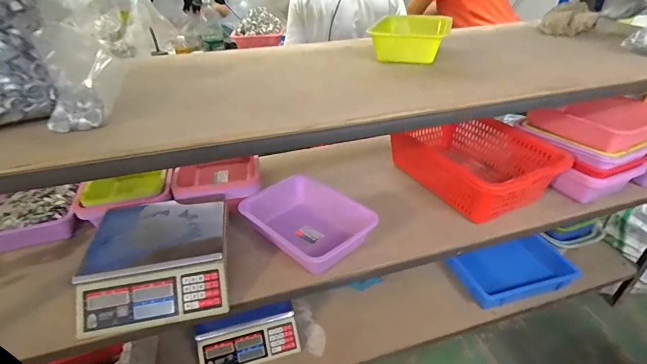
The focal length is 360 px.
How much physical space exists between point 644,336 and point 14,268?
1.954m

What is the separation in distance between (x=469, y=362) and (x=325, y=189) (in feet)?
2.633

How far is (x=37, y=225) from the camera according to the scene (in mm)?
829

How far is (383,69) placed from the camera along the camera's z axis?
90.0 centimetres

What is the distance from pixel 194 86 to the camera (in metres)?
0.845

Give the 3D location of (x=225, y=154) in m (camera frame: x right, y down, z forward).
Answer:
(-0.153, -0.043, 0.562)

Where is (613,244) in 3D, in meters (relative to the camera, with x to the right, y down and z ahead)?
(1.171, 0.251, 1.442)

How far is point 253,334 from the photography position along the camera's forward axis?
103.4 cm

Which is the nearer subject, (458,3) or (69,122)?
(69,122)

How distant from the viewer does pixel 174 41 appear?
1674 mm

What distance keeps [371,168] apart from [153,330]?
0.754 m

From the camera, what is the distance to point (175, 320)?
0.699 metres

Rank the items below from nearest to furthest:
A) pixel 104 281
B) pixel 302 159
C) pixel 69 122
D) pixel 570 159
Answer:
pixel 69 122
pixel 104 281
pixel 570 159
pixel 302 159

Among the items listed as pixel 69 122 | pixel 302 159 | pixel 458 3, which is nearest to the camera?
pixel 69 122

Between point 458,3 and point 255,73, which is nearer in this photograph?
point 255,73

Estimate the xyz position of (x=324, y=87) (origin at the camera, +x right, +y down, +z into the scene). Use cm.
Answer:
(0.3, -24.4, 92.2)

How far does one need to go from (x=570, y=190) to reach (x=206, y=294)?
3.224 feet

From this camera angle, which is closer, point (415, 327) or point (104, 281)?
point (104, 281)

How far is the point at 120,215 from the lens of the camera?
83.2cm

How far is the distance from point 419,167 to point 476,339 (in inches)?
26.85

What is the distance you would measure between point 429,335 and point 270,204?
2.332 feet

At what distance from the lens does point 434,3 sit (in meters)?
1.811

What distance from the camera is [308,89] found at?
36.34 inches
